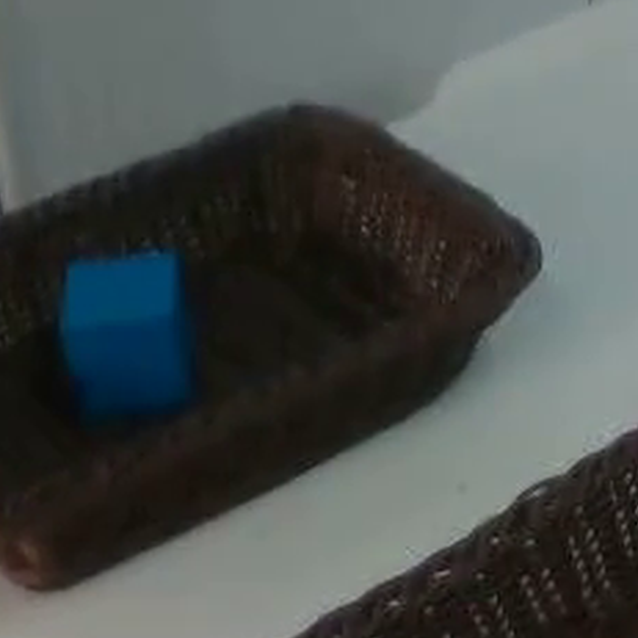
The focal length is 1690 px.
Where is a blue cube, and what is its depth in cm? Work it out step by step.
Location: (122, 324)
Endpoints: (116, 259), (136, 415)
Size in the image = sqrt((136 - 116)^2 + (415 - 259)^2) = 157 px
Physical size: about 6.9 cm
Depth = focal length * physical size / size in the image = 1690 * 6.9 / 157 = 74.3 cm
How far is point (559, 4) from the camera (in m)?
1.02
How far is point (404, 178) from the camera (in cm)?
78.4
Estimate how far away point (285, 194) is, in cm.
83.4
